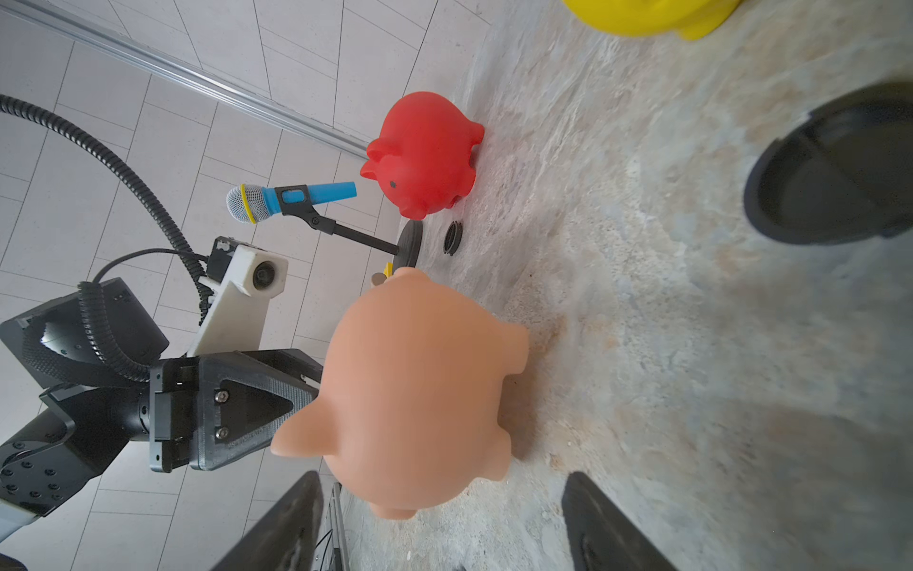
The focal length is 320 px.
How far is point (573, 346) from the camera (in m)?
0.161
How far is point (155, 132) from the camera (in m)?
0.685
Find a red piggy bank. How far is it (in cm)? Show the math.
Pixel: (420, 167)
Edge pixels: (382, 126), (469, 190)
Size in the image = sqrt((469 - 382)^2 + (190 - 126)^2) = 108 px
Actual size: about 11.0 cm
Depth = focal length * actual size / size in the image = 320 * 11.0 / 108 = 32.6 cm
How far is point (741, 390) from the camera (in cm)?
9.5
